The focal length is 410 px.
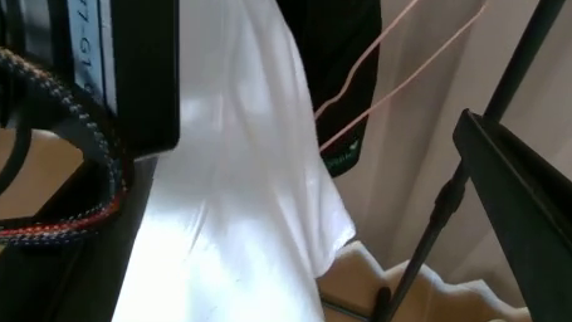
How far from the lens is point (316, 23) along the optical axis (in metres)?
0.56

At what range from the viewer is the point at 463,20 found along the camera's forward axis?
67.0 centimetres

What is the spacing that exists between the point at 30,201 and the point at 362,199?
125.7cm

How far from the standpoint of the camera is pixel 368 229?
1.32 m

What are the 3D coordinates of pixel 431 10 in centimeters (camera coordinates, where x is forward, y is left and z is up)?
(69.1, -24.9, 25.6)

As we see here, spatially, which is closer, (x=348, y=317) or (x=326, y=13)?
(x=326, y=13)

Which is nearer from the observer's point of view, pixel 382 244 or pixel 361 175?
pixel 361 175

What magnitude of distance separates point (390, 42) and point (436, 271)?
2.818 feet

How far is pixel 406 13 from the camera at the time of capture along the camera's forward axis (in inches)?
28.13

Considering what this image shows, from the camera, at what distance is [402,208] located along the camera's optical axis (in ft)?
3.65

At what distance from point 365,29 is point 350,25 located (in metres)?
0.03

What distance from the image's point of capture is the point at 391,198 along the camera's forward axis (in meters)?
1.12

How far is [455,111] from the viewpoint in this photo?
801mm

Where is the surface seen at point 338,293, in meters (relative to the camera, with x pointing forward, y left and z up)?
(1.375, -0.175, -0.438)

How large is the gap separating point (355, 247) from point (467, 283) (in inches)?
14.32

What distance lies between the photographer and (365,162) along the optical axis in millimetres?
1068

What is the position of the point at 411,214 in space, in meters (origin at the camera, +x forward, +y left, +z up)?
(1.115, -0.339, -0.143)

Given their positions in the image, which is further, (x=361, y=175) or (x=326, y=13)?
(x=361, y=175)

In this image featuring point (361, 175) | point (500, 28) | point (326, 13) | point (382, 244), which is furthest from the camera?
point (382, 244)

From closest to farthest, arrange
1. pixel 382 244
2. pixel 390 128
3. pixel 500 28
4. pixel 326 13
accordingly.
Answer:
pixel 326 13
pixel 500 28
pixel 390 128
pixel 382 244

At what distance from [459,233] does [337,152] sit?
0.55m

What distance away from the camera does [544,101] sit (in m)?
0.75

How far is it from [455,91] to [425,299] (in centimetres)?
84.1
